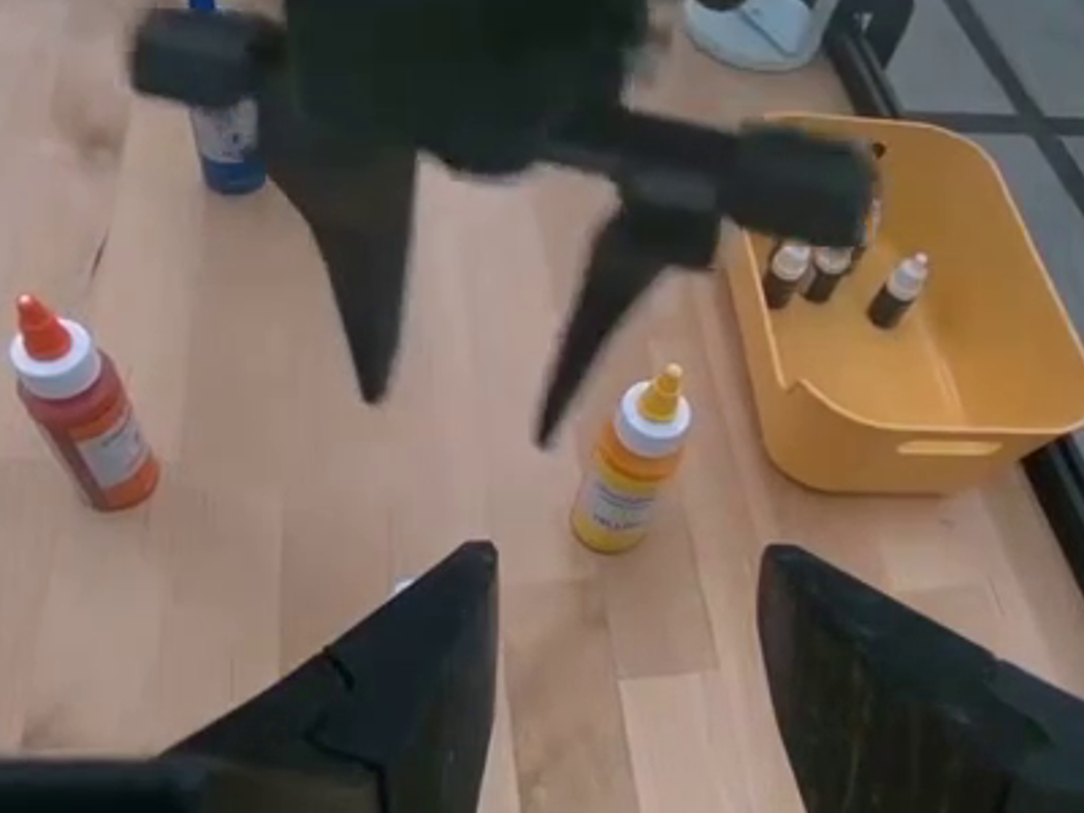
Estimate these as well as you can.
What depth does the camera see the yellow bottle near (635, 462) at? Around 34.4 cm.
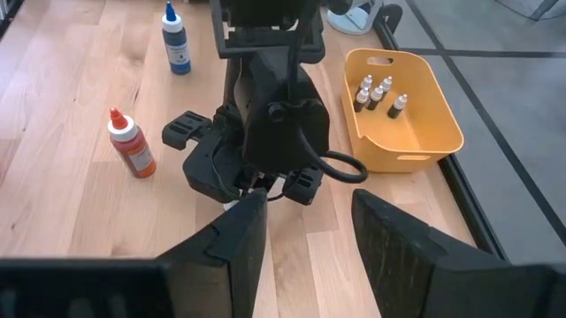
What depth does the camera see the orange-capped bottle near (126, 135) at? Around 31.5 cm.
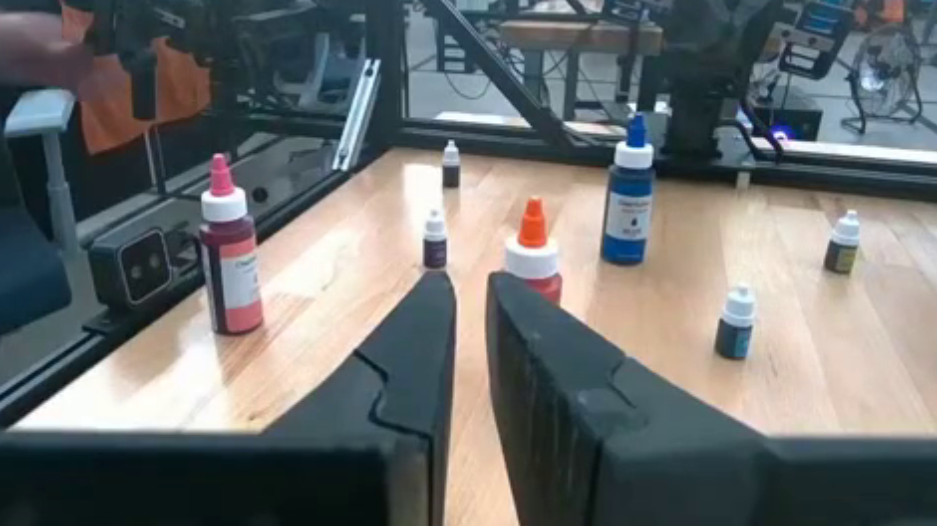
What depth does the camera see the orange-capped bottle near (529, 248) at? Around 32.7 cm.
